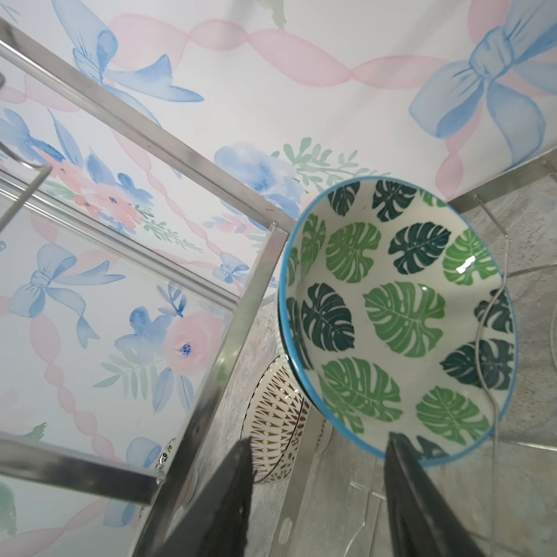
The axial distance from the jaws to the leaf-patterned bowl at (390, 277) is 11.0cm.
To line the gripper up with the leaf-patterned bowl at (390, 277), it should move 4.6cm to the right and 0.2cm up.
